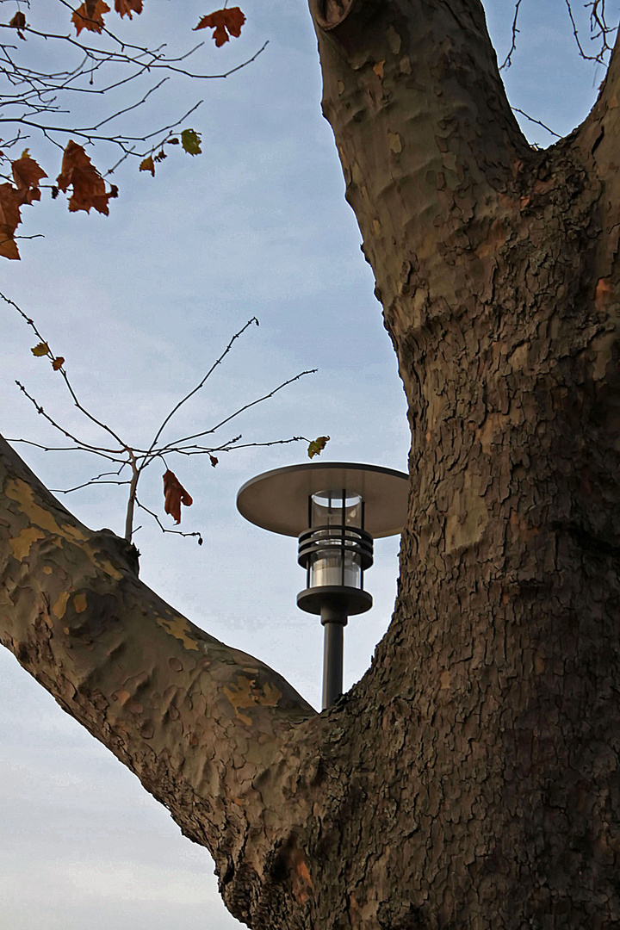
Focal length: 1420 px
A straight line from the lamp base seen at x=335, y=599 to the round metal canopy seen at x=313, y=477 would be 0.41 m long.
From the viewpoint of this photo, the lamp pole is 4.48 m away.
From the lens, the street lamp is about 4.67 m away.
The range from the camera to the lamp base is 4.58 m.
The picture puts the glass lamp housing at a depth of 4.65 m.
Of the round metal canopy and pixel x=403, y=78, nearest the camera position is pixel x=403, y=78.
